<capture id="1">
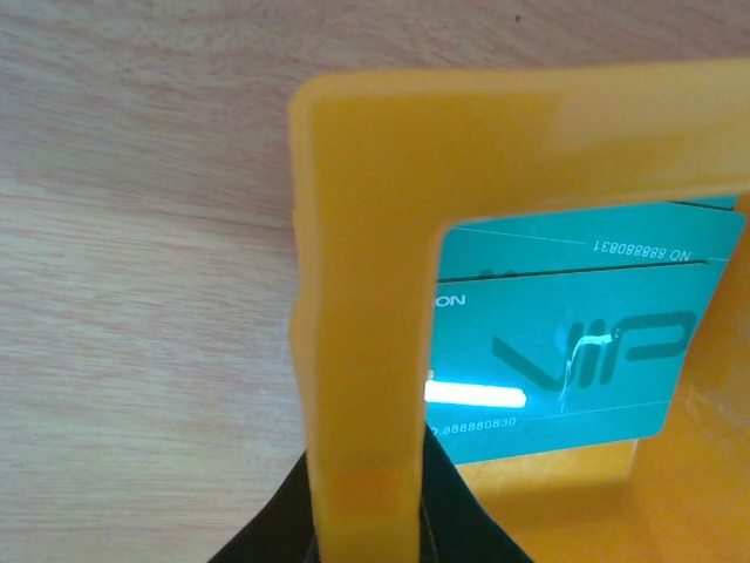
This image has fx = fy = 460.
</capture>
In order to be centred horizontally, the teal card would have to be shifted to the left.
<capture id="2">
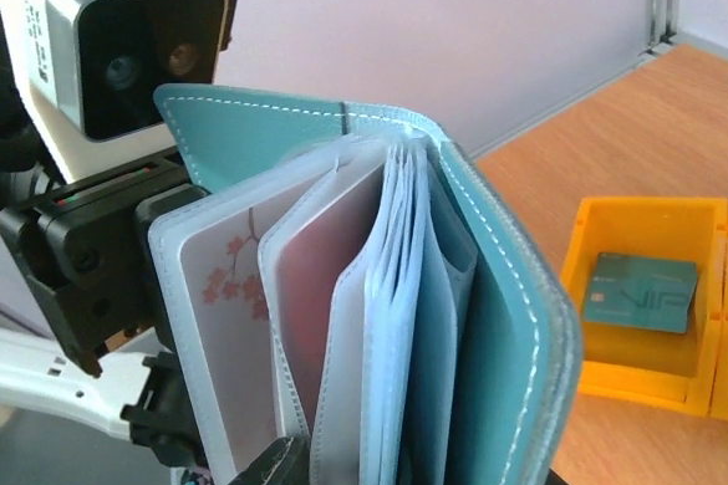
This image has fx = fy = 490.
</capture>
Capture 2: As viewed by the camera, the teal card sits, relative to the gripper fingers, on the right.
